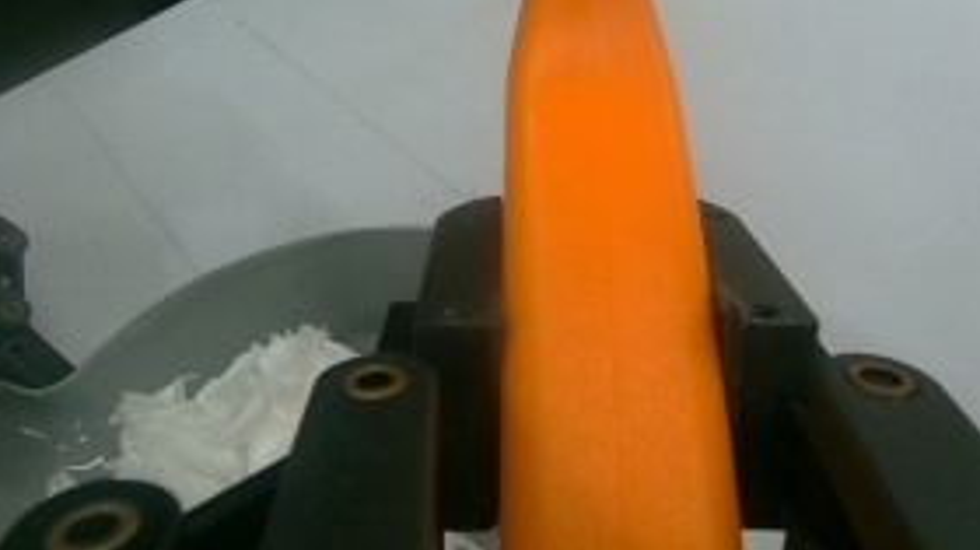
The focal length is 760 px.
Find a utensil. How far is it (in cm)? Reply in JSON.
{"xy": [607, 232], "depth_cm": 8.6}
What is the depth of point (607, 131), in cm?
9.3
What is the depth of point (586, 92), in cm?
9.6
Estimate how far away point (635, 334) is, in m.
0.079
